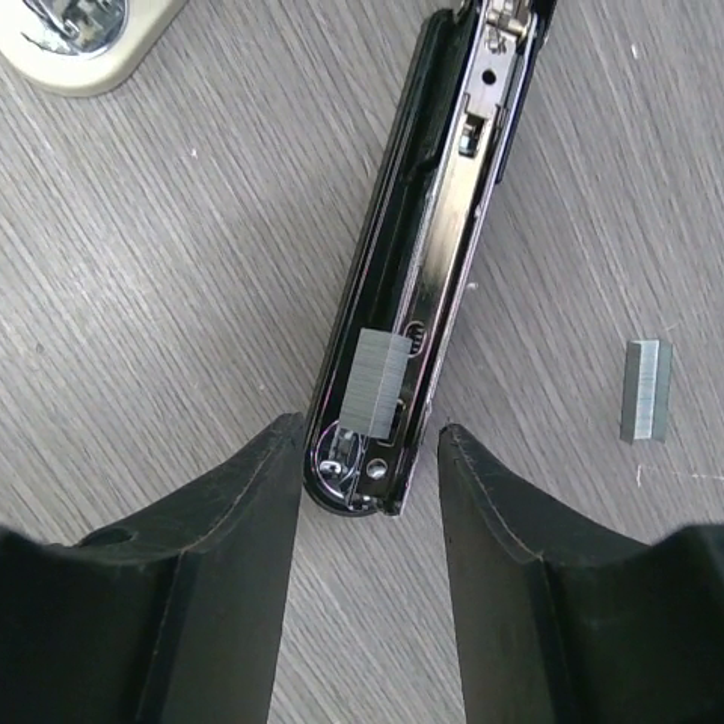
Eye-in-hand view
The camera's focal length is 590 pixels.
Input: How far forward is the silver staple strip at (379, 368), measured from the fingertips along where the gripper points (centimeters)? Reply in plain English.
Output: Around 1.9 centimeters to go.
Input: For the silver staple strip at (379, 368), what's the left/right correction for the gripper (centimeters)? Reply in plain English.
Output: 0.3 centimeters right, roughly.
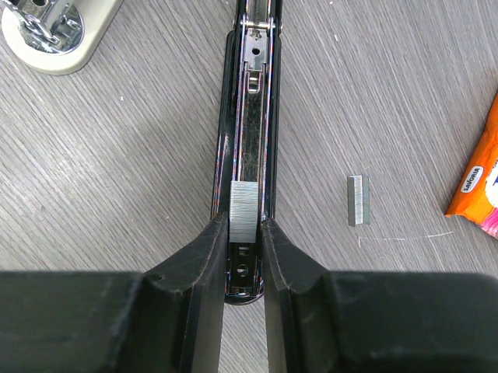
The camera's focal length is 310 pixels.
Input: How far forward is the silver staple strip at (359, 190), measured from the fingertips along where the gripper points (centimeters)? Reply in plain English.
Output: Around 5.5 centimeters to go.
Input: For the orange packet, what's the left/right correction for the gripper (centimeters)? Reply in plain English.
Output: 17.3 centimeters right, roughly.
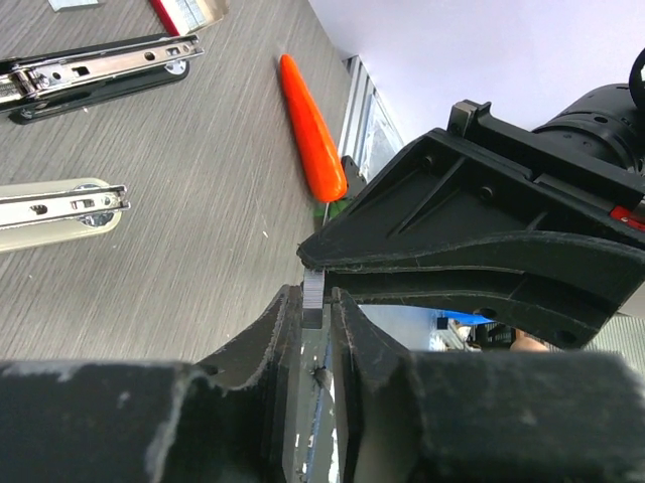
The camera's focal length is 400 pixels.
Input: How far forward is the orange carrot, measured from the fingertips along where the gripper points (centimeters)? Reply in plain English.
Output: Around 29.7 centimeters to go.
